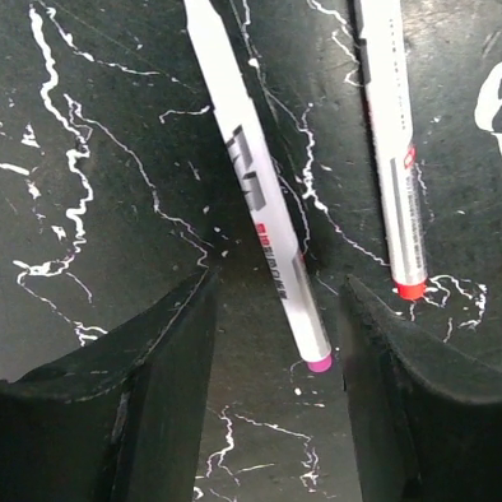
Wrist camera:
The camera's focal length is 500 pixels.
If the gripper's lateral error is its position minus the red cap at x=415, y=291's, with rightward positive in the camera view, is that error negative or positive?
negative
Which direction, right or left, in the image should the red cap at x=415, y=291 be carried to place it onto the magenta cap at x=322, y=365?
left
